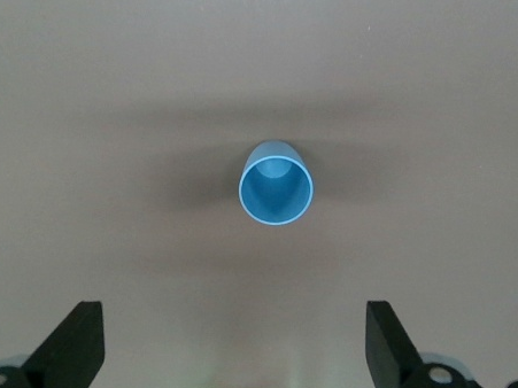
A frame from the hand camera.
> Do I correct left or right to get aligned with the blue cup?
Right, no doubt.
